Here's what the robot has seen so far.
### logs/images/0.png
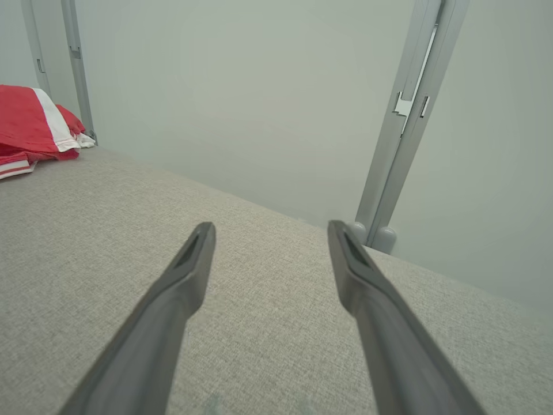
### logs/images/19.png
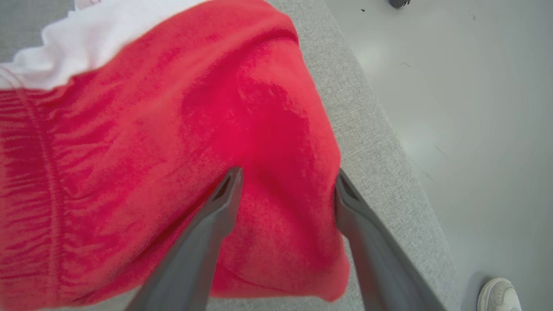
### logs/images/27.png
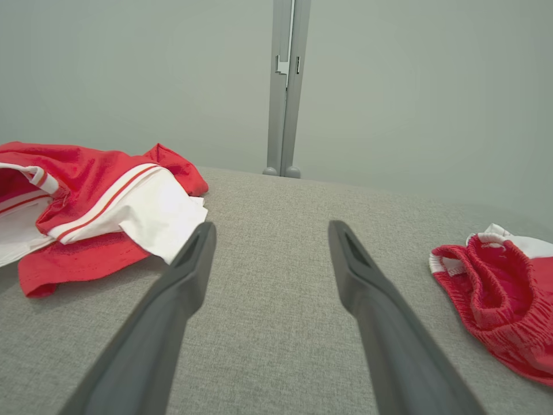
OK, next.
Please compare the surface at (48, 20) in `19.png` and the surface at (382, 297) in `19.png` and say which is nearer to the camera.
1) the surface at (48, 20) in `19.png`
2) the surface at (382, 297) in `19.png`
2
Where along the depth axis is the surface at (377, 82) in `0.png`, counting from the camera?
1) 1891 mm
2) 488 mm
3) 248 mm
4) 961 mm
2
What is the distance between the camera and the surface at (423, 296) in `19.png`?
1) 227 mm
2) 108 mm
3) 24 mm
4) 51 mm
4
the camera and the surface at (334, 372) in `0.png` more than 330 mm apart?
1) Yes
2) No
2
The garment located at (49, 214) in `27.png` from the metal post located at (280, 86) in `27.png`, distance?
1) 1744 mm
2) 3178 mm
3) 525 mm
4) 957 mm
3
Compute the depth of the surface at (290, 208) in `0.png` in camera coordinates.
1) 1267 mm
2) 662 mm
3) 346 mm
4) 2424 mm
2
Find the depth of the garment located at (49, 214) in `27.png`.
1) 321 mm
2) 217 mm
2
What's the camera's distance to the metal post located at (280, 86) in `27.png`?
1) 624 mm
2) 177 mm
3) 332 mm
1
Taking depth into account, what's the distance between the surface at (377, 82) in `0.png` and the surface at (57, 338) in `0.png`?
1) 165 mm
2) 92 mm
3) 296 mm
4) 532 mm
4
